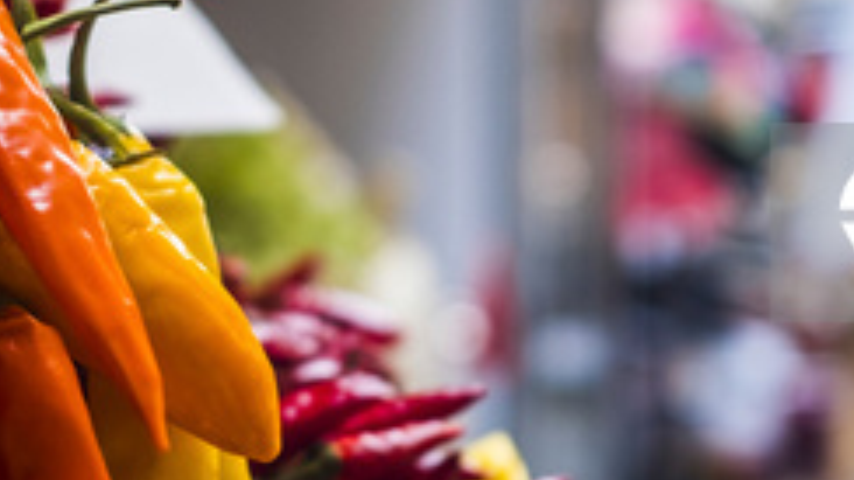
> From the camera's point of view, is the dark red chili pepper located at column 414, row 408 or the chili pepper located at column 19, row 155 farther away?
Of the chili pepper located at column 19, row 155 and the dark red chili pepper located at column 414, row 408, the more remote from the camera is the dark red chili pepper.
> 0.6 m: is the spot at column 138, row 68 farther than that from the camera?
Yes.
